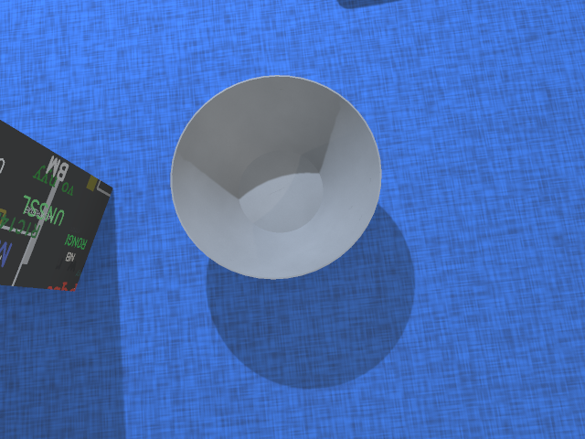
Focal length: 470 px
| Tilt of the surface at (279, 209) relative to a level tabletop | 0 deg |
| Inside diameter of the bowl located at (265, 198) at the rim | 14cm |
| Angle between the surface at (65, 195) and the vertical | 0 deg |
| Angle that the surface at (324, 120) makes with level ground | 52 deg |
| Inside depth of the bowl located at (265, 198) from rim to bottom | 5cm |
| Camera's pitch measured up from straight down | 12 deg |
